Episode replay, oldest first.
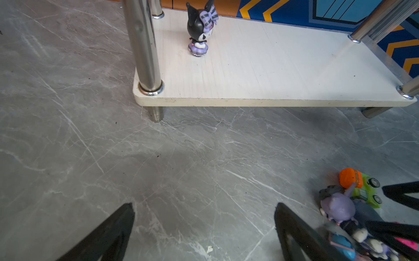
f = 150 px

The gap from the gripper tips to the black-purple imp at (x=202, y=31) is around 18.9 cm.
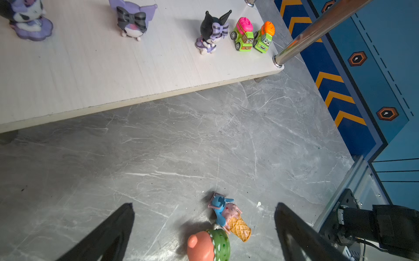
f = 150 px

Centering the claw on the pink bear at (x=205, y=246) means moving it 0.3 cm to the right and 13.4 cm down.
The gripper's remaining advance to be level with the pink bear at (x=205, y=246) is 4.8 cm.
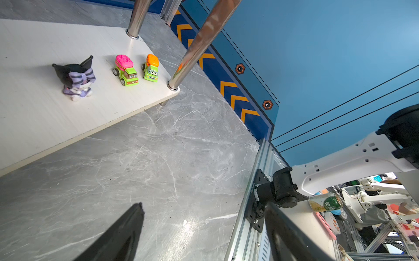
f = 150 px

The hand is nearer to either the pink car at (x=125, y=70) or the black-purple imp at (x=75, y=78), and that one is the black-purple imp.
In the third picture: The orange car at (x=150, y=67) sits 31.7 cm from the camera.
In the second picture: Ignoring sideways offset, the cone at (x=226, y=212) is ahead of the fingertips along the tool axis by 8.8 cm.
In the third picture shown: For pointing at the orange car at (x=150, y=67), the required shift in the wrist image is up.
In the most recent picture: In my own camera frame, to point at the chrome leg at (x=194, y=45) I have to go up.
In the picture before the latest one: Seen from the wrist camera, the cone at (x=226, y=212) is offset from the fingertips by 3.7 cm to the right.
